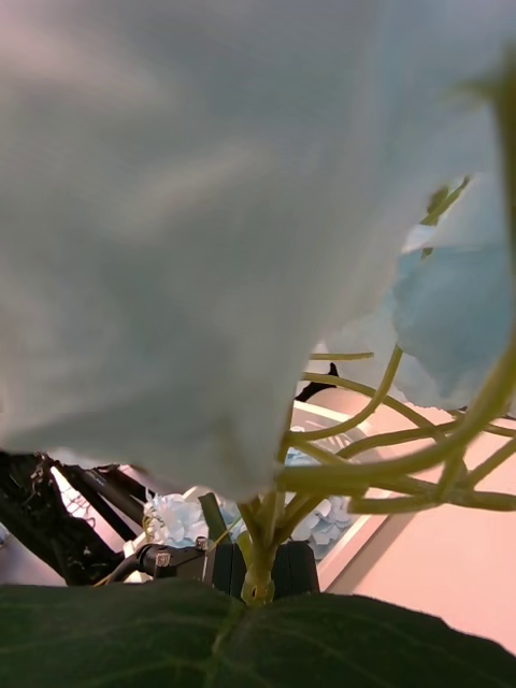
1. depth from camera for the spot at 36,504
101.0 cm
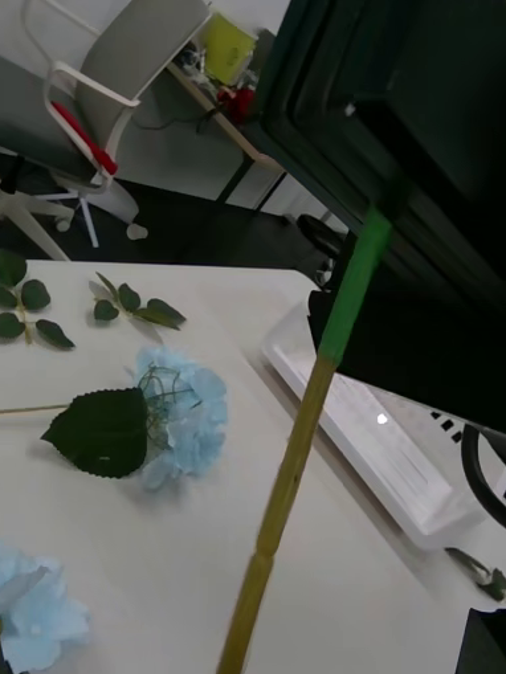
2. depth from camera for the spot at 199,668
37.7 cm
